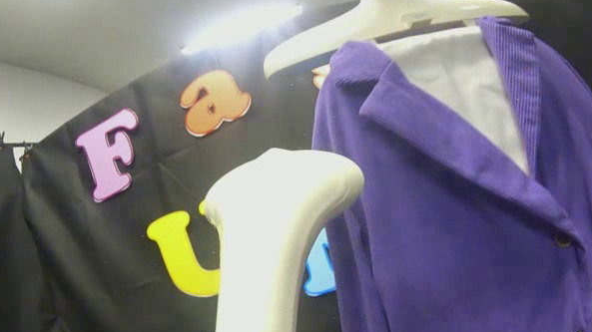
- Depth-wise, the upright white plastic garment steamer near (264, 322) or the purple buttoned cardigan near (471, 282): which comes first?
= upright white plastic garment steamer
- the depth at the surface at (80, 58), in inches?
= 68.7
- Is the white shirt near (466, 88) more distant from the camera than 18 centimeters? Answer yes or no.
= Yes
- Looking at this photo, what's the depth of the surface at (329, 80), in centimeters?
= 34.9
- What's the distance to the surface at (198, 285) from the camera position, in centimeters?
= 81.2
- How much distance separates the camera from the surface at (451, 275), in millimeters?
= 243
